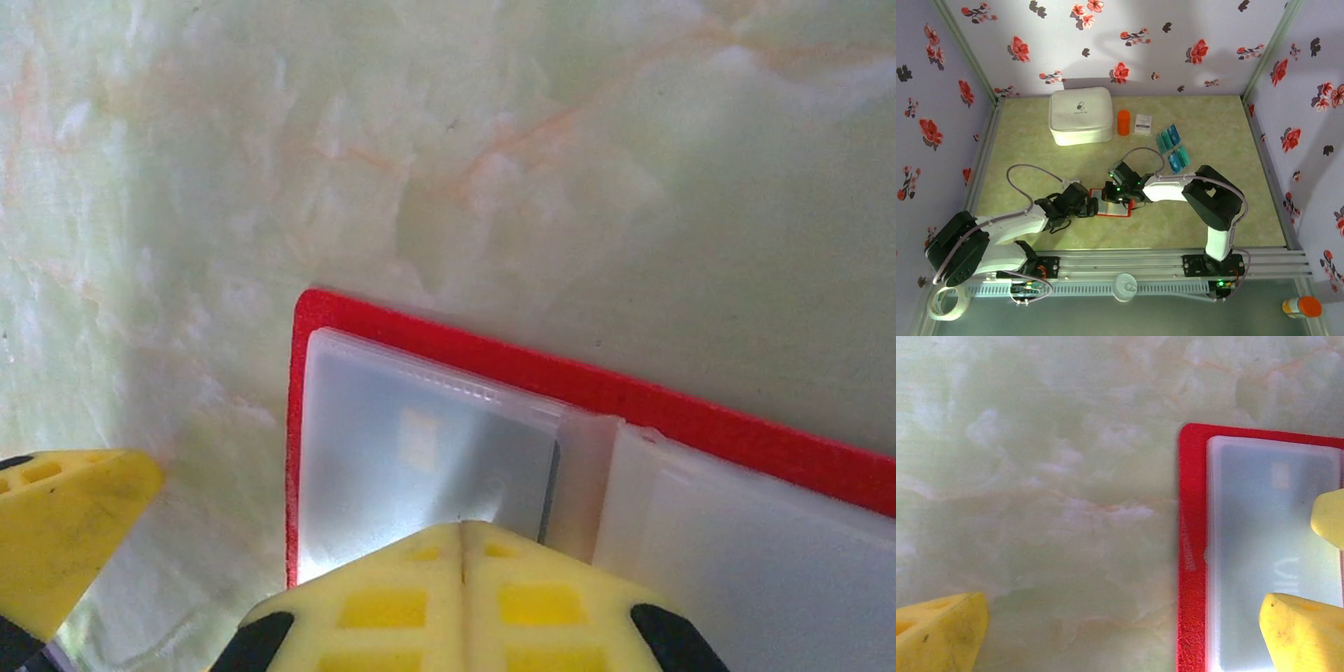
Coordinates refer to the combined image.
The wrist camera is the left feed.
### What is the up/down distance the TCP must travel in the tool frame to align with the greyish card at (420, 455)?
0.4 inches up.

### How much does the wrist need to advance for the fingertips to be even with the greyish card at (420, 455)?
0.5 inches.

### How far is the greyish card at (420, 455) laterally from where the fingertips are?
0.3 inches to the left.

